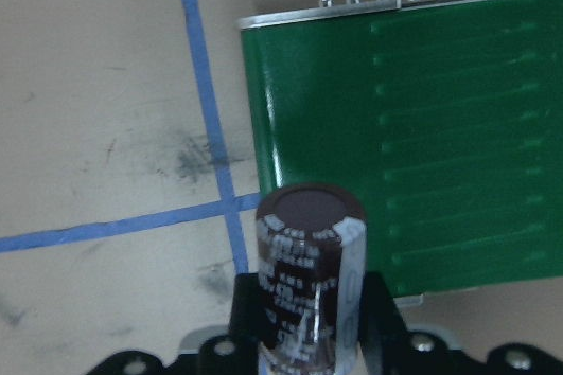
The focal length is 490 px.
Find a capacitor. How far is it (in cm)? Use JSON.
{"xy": [312, 239], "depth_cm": 12.6}
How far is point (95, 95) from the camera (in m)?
0.320
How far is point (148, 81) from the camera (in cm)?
31.9
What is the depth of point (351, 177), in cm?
25.7
